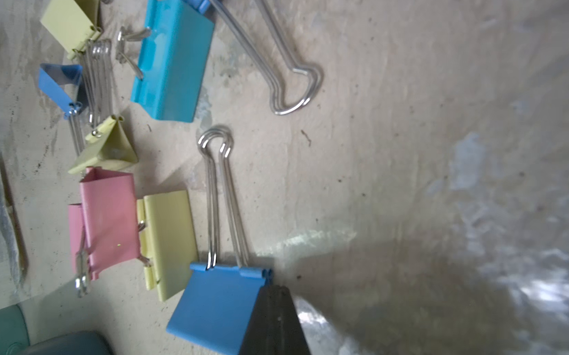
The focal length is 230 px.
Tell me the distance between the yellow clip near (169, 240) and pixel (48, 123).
roughly 0.263 metres

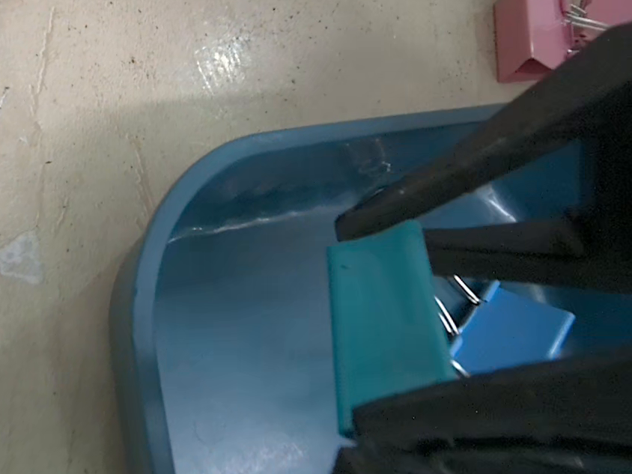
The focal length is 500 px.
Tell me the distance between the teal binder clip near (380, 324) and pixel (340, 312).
roughly 0.010 metres

